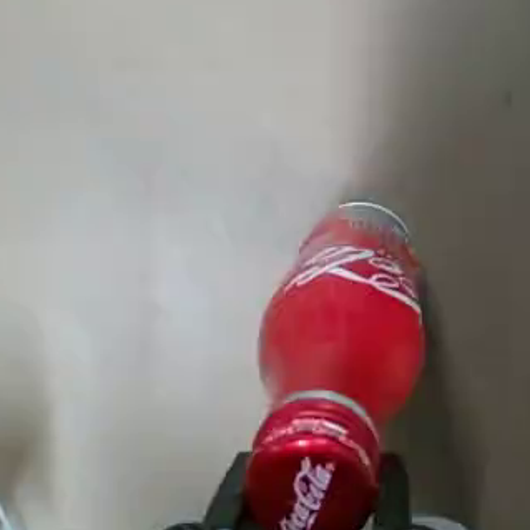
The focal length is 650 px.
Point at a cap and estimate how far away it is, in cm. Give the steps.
Position in the image: (313, 462)
Edges: (247, 468), (376, 479)
Size in the image = √((376 − 247)² + (479 − 468)²) = 129 px
Real size ≈ 2.7 cm
Depth = focal length × real size / size in the image = 650 × 2.7 / 129 = 13.6 cm
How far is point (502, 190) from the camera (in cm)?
32.1
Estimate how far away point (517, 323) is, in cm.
33.8
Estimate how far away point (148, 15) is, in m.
0.311
